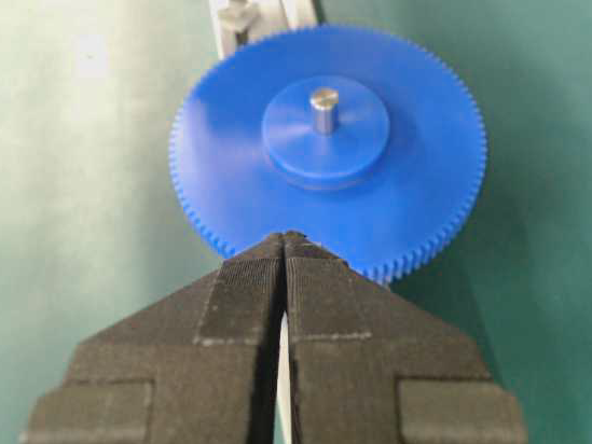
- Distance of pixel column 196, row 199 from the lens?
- 12.8 inches
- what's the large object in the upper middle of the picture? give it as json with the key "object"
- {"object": "gear"}
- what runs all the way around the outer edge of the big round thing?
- lots of small teeth
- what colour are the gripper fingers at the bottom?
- they're a dark grey-brown, nearly black.
